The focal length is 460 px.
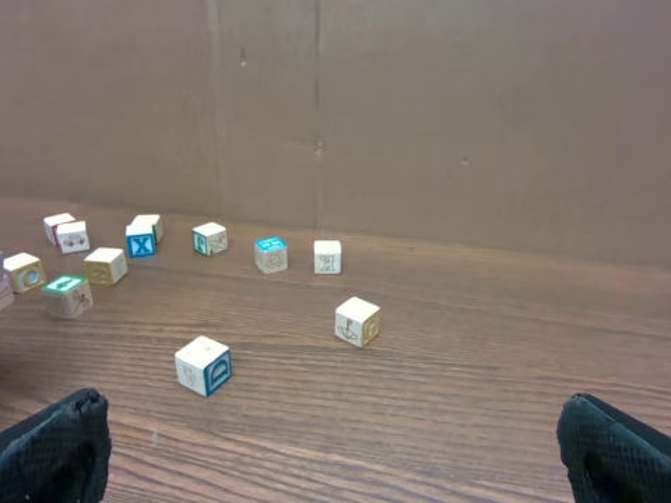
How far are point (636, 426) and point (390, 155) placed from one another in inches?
21.18

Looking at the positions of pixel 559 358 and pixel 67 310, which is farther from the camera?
pixel 67 310

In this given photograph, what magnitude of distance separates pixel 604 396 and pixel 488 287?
6.97 inches

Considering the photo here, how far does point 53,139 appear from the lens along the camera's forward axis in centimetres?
71.2

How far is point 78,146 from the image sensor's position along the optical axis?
27.69 inches

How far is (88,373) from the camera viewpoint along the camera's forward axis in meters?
0.37

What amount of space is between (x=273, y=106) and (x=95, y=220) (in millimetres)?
315

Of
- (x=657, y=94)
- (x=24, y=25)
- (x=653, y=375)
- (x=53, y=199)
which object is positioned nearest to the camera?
(x=653, y=375)

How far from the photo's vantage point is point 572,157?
1.771 ft

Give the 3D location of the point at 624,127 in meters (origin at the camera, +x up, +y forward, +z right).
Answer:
(0.143, 0.513, 0.334)

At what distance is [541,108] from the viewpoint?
525mm

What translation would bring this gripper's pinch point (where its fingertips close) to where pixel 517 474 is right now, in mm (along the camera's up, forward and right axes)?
(-111, 197, 117)

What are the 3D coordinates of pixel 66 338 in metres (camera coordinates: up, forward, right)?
(-0.079, 0.413, -0.243)

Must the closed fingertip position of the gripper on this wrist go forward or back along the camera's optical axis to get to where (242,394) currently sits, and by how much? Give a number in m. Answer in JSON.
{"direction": "forward", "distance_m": 0.259}

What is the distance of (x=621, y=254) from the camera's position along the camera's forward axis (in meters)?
0.58

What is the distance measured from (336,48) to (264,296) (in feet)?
1.02

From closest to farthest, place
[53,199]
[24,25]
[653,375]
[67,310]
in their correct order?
[653,375]
[67,310]
[24,25]
[53,199]

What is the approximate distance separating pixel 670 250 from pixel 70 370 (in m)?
0.67

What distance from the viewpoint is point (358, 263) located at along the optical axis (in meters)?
0.56

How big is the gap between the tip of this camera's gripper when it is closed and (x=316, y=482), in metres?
0.22

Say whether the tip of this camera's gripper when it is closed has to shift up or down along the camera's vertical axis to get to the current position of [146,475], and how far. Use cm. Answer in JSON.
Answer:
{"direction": "down", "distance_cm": 10.8}

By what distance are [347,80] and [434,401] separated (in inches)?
15.62

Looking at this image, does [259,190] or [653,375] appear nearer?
[653,375]

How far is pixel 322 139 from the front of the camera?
23.64 inches

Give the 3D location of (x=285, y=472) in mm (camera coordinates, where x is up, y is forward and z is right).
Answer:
(-142, 292, -32)

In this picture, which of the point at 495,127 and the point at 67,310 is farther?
the point at 495,127

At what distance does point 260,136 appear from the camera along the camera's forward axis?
62.0cm
